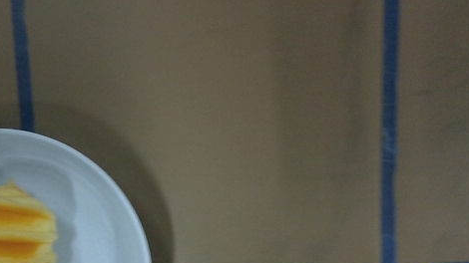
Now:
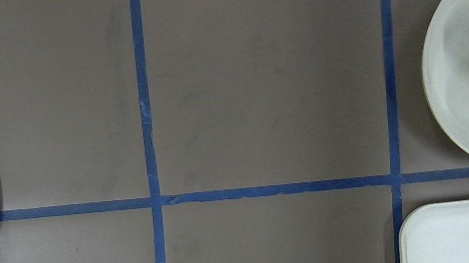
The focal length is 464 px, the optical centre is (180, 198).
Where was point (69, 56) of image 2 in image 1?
[283, 63]
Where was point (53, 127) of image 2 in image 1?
[251, 163]
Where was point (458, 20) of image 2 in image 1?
out of view
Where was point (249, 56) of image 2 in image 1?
out of view
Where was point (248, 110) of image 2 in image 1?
out of view
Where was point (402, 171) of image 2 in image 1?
out of view
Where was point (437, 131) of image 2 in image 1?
out of view
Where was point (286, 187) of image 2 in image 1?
out of view
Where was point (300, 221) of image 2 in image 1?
out of view
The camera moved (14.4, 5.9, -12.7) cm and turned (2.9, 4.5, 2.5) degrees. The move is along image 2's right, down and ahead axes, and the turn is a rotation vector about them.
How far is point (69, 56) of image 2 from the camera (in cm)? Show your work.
In image 1: (283, 63)
Lens distortion: small
Corrected for the turn = (283, 63) rotated by (-2.9, -4.5, -2.5) degrees = (239, 86)
Parallax in x = 239 − 69 = 170 px
Pixels from centre = 239 − 180 = 59 px
Depth = (focal length × move right − pixels from centre × move ahead) / parallax = (464 × 14.4 − 59 × (-12.7)) / 170 = (6681.6 − (-749.3)) / 170 = 7430.9 / 170 = 43.7 cm
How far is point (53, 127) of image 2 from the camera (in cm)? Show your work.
In image 1: (251, 163)
Lens distortion: small
Corrected for the turn = (251, 163) rotated by (-2.9, -4.5, -2.5) degrees = (213, 185)
Parallax in x = 213 − 53 = 160 px
Pixels from centre = 213 − 180 = 33 px
Depth = (focal length × move right − pixels from centre × move ahead) / parallax = (464 × 14.4 − 33 × (-12.7)) / 160 = (6681.6 − (-419.1)) / 160 = 7100.7 / 160 = 44.4 cm
